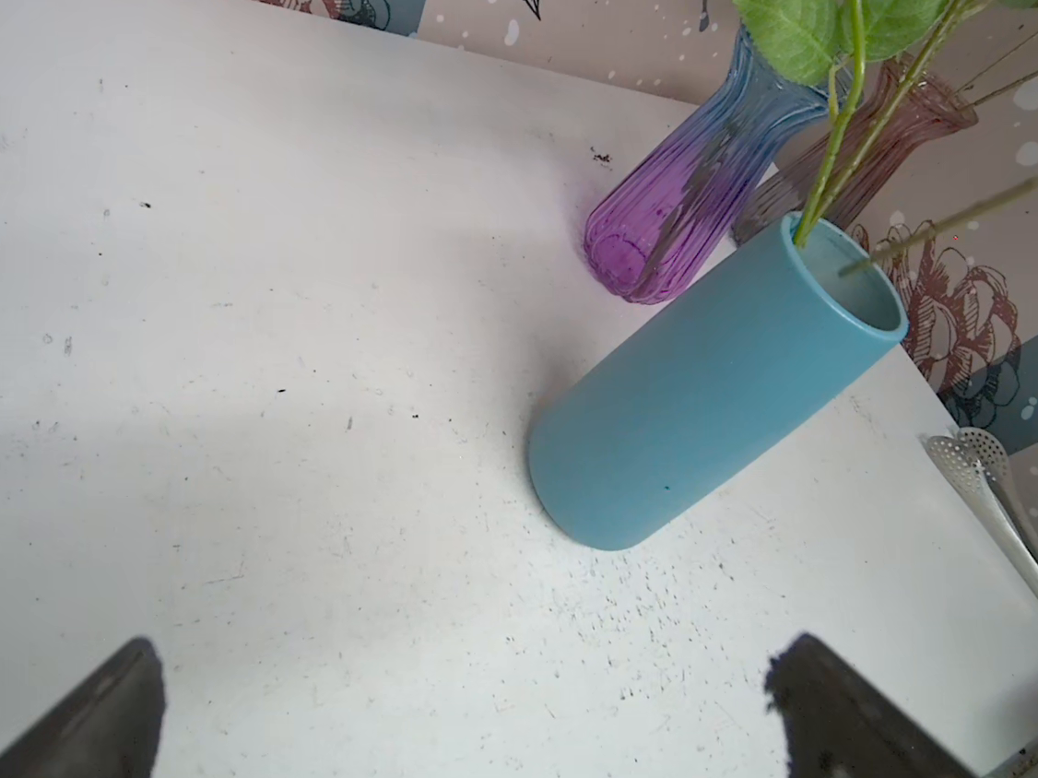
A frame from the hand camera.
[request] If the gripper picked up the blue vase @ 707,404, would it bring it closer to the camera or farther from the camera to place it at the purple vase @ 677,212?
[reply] farther
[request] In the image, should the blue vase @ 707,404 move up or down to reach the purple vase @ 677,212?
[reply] up
